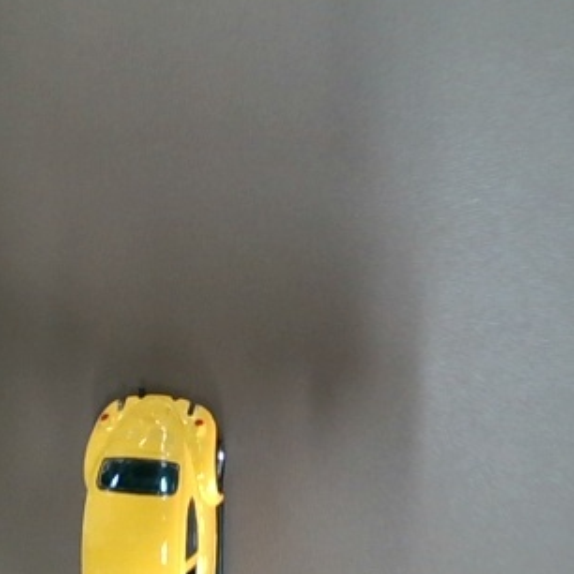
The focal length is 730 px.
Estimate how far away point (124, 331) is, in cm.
24.7
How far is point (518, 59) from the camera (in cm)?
21.0
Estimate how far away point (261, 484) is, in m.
0.246
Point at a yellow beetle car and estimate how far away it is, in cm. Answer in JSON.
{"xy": [156, 546], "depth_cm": 20.8}
